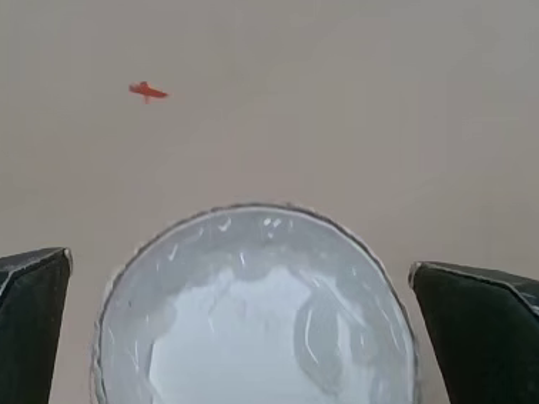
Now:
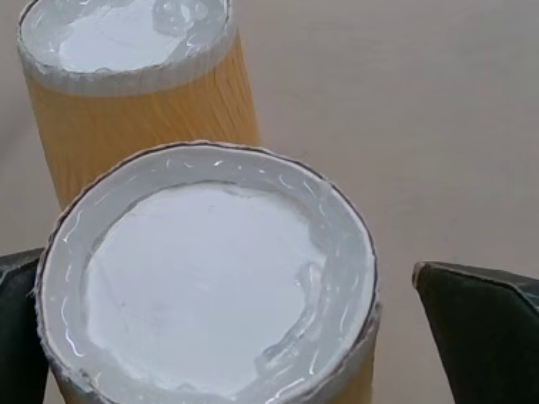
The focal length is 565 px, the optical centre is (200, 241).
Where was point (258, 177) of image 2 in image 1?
moved
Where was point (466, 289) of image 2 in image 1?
on the gripper
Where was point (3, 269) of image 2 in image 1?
on the gripper
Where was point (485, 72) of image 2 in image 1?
out of view
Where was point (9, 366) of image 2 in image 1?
on the gripper
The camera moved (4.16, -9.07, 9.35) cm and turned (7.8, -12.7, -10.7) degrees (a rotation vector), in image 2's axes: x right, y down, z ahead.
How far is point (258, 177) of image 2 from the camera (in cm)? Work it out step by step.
Match in image 1: it moved, so can't triangulate
Depth ≈ 9.7 cm
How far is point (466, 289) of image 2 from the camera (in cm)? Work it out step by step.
Match in image 1: it moves with the camera, so can't triangulate
Depth ≈ 8.7 cm
